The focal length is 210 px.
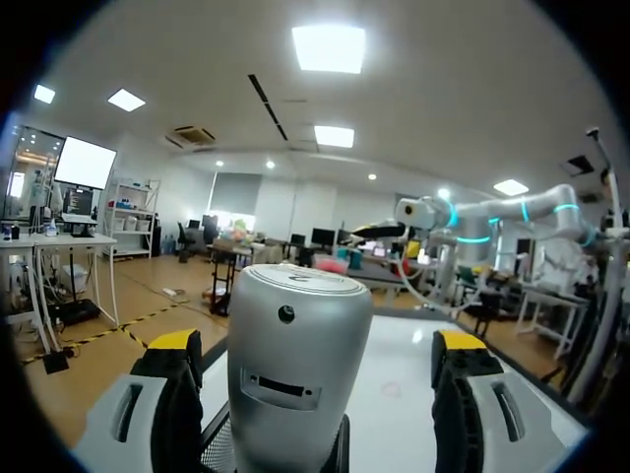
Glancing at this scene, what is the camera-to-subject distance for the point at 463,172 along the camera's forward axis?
3156 millimetres

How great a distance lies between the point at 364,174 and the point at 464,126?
2613 mm

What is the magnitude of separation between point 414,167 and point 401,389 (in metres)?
4.143

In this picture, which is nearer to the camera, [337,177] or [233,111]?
[233,111]

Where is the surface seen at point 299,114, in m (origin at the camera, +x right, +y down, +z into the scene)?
(-0.281, -1.810, 2.516)

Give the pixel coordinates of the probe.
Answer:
(294, 374)

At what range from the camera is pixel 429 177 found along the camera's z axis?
3787 millimetres

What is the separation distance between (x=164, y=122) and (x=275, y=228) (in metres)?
3.407

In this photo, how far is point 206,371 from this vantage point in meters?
0.224

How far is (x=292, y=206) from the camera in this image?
483.7cm

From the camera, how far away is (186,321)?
64.42 inches

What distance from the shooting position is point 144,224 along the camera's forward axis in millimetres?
3225

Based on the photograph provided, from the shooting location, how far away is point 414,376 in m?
0.288

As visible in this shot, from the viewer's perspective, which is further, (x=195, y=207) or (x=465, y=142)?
(x=195, y=207)

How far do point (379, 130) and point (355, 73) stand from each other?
118.9 centimetres

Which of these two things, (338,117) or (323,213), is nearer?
(338,117)

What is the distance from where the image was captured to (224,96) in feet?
6.599

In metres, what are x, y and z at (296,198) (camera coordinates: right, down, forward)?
(-0.543, -1.074, 4.840)
